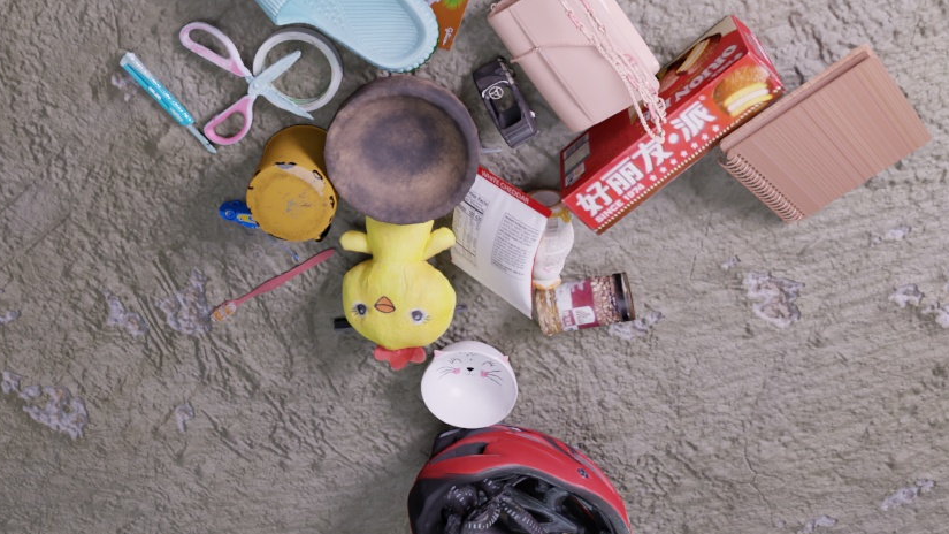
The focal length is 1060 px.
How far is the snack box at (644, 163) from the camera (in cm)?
106.4
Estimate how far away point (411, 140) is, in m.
1.077
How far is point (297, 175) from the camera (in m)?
1.109
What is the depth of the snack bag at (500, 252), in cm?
115.0
